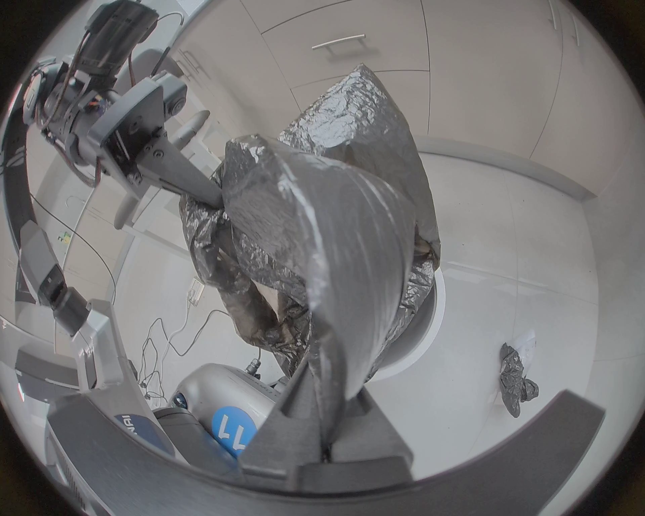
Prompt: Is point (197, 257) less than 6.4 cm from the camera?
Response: No.

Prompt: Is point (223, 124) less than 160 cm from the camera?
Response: Yes.

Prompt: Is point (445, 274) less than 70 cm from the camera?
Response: Yes.

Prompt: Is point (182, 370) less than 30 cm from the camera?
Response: No.

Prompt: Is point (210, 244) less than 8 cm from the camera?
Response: No.

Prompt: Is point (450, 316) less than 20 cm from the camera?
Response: No.

